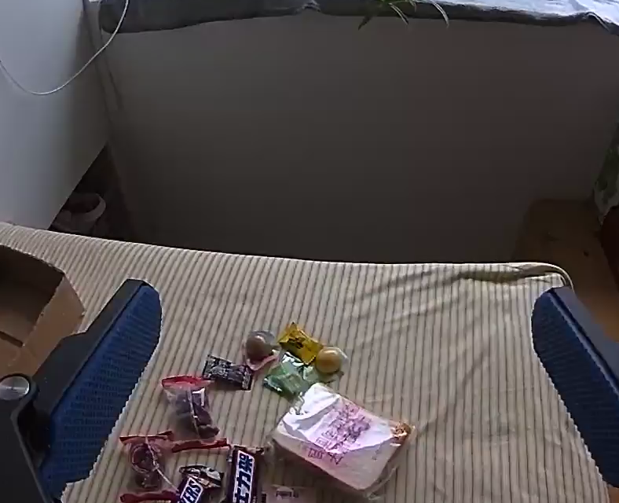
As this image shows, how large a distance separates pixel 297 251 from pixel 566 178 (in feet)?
2.20

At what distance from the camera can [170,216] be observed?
1205 millimetres

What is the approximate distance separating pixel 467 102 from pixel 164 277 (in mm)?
634

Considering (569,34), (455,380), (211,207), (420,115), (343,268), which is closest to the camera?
(455,380)

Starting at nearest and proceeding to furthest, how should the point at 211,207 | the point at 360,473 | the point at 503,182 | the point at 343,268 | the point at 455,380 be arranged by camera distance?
the point at 360,473, the point at 455,380, the point at 343,268, the point at 503,182, the point at 211,207

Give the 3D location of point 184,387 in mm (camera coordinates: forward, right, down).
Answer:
(469, -126, 141)

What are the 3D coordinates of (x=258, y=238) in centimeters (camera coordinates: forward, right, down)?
(120.4, -12.7, -3.1)

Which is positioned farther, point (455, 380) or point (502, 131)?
point (502, 131)

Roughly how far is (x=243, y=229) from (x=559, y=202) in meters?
0.76

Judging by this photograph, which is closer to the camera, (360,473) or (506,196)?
(360,473)

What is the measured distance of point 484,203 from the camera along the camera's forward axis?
1.04 meters

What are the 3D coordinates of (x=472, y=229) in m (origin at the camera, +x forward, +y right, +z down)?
(1.103, 0.383, -0.045)

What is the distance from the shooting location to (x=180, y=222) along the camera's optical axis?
1210 mm

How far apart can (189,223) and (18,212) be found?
1.679 ft

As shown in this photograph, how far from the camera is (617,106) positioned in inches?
31.77

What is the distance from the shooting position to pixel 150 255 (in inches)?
24.08

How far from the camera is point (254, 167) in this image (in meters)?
1.04

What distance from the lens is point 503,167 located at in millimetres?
964

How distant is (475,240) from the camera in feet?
3.71

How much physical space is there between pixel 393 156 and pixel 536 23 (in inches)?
15.59

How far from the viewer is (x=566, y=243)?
930mm

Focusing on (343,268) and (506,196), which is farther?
(506,196)

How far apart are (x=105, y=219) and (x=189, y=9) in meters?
0.55
